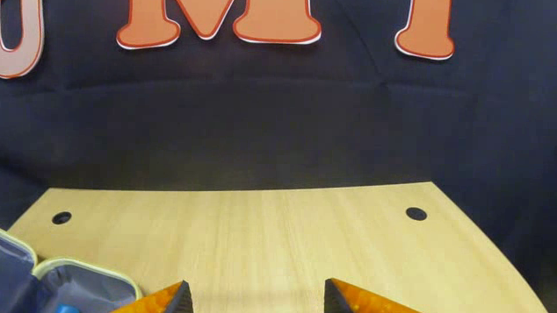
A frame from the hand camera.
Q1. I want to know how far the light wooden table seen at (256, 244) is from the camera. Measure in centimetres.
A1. 51.1 centimetres.

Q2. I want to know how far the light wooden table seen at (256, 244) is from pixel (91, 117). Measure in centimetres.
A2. 45.2 centimetres.

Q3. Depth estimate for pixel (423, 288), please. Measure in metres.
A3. 0.402 metres.

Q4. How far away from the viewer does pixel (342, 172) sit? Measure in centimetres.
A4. 65.0 centimetres.

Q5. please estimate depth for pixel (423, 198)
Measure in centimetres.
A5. 66.7 centimetres.

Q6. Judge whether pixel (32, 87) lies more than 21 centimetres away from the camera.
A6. Yes.

